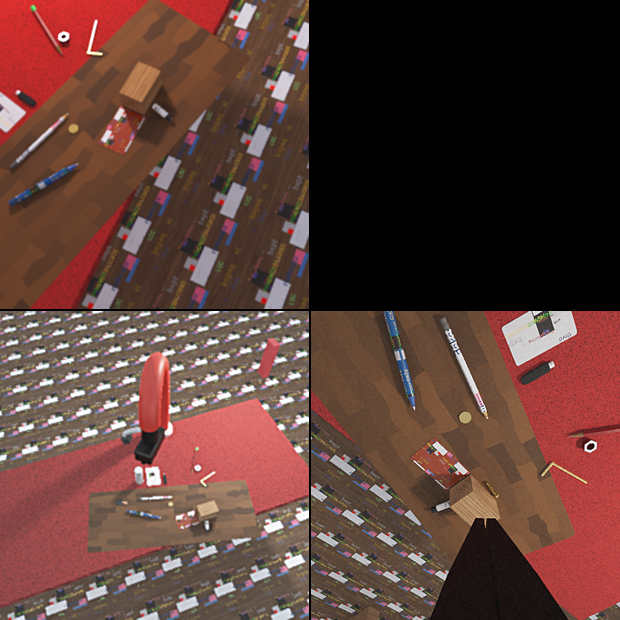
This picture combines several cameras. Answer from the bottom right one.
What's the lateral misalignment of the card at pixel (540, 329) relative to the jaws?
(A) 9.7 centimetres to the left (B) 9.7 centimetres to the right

B

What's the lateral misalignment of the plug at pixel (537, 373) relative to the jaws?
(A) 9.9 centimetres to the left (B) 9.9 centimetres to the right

B

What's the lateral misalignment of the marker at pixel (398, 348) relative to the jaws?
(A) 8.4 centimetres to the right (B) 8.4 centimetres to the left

B

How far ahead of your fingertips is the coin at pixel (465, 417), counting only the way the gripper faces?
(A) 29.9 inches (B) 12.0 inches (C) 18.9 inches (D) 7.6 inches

B

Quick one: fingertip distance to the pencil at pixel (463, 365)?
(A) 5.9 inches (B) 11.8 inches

B

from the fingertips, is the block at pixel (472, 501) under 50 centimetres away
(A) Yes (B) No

A

